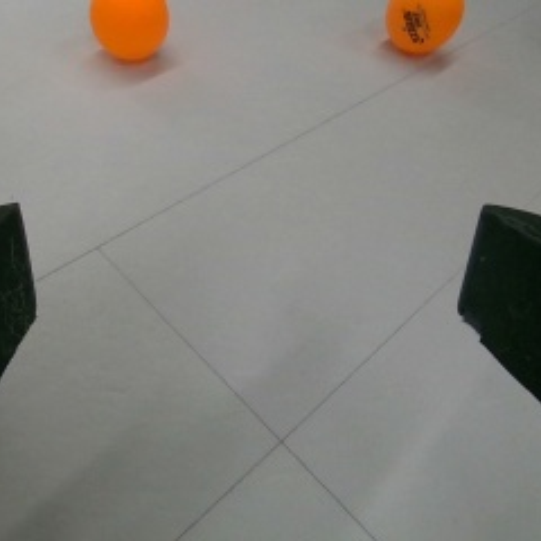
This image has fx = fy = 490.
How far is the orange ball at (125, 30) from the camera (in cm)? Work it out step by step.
Actual size ≈ 3.5 cm
Edge pixels: (93, 30), (165, 30)
Size in pixels = 165 − 93 = 72 px
Distance from the camera = focal length × actual size / size in pixels = 490 × 3.5 / 72 = 23.8 cm
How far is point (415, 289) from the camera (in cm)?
17.1
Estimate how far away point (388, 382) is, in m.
0.15
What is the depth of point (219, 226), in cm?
18.4
